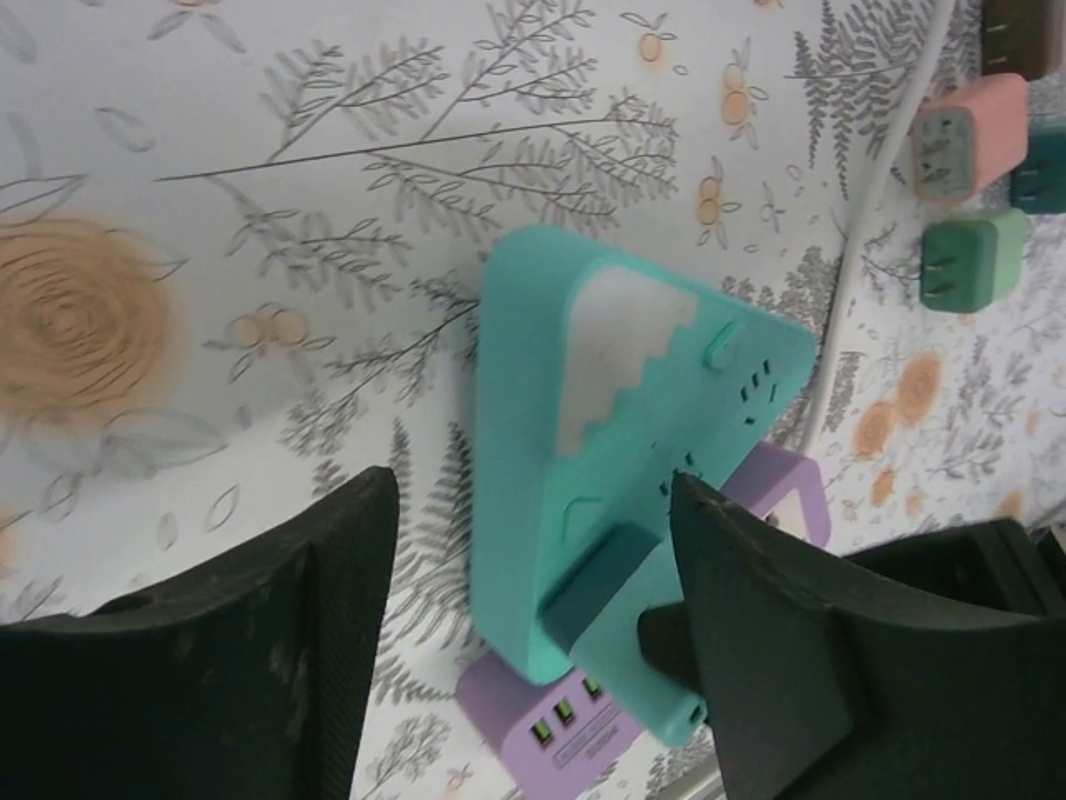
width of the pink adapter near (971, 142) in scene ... 5.0 centimeters
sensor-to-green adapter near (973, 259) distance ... 29.6 centimeters
